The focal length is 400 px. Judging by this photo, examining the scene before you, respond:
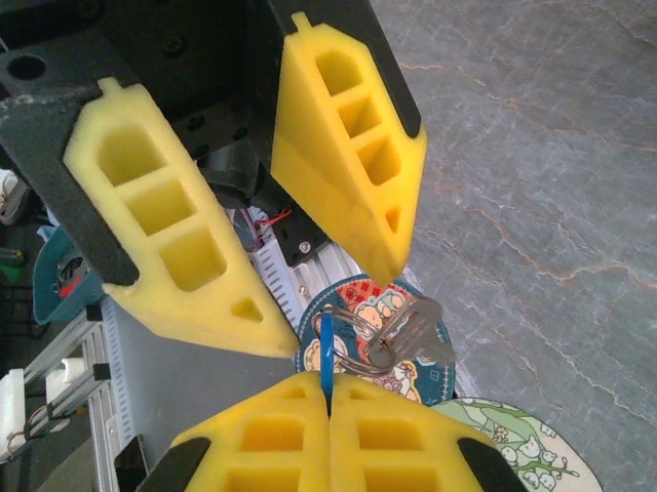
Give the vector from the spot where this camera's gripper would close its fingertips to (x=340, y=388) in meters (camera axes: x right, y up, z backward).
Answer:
(0.001, 0.005, 0.012)

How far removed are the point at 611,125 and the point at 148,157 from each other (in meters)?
0.363

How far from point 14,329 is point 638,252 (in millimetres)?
3489

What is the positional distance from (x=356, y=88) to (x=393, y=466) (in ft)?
0.260

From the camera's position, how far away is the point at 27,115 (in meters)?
0.069

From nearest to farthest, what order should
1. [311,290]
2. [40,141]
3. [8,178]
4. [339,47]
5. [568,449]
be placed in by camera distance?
[40,141]
[339,47]
[568,449]
[311,290]
[8,178]

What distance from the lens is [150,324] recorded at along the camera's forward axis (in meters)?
0.082

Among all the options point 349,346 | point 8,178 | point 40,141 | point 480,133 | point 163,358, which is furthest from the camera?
point 8,178

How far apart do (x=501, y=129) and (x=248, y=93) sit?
312mm

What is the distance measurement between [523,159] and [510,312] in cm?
13.6

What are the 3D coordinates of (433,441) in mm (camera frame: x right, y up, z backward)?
(16, -32, -64)

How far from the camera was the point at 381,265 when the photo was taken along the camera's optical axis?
0.337 ft

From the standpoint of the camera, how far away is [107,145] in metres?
0.075

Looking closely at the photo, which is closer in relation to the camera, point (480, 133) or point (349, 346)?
point (480, 133)

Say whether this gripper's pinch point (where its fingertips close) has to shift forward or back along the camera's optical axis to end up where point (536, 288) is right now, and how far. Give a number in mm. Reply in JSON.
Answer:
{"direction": "forward", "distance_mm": 237}

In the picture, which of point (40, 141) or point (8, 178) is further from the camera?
point (8, 178)

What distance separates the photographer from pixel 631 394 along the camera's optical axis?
28.4cm

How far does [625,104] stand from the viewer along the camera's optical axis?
0.317m

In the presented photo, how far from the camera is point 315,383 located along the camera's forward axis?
0.084 m

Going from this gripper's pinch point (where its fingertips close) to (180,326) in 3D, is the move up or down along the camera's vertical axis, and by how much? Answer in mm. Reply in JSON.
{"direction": "up", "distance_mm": 18}

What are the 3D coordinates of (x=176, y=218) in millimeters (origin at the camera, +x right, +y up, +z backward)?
(-34, 5, -86)

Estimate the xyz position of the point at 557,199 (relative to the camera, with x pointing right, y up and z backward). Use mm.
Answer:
(188, 36, -333)

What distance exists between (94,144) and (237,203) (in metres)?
0.357

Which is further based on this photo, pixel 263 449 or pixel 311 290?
pixel 311 290

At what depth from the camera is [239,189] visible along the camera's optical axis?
15.90 inches

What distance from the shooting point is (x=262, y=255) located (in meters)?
0.522

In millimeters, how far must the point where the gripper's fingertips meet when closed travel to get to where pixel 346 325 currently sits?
337
